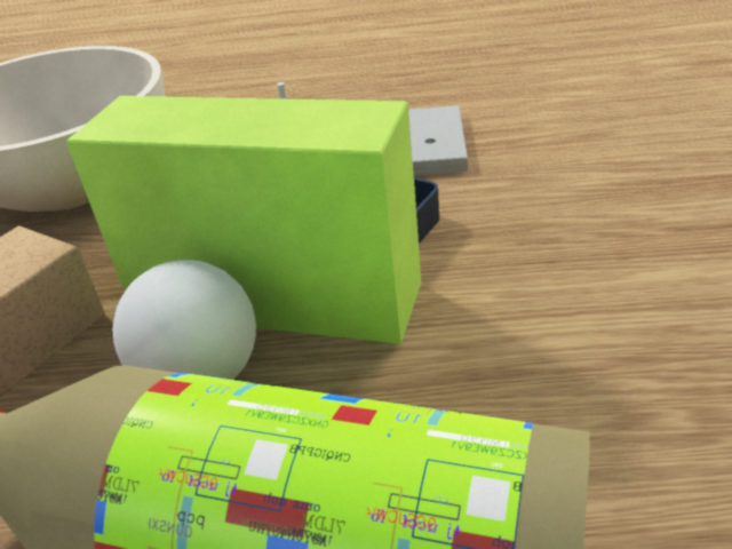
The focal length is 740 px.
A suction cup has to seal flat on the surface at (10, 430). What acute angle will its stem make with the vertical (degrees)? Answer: 31 degrees
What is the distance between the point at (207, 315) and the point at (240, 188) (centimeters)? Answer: 5 centimetres
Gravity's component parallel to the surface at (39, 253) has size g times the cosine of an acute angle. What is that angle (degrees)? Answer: 90 degrees
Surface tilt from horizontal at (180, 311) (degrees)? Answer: 37 degrees
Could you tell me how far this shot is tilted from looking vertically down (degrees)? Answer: 53 degrees
